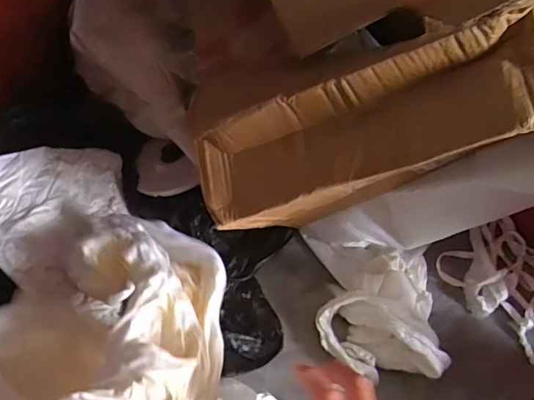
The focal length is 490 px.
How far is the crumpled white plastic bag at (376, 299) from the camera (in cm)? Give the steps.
Endpoints: (376, 243), (376, 383)
True span ≈ 19.3 cm
Span in pixels = 383 - 243 = 140 px
Distance from the camera = focal length × true span / span in pixels = 490 × 19.3 / 140 = 67.5 cm
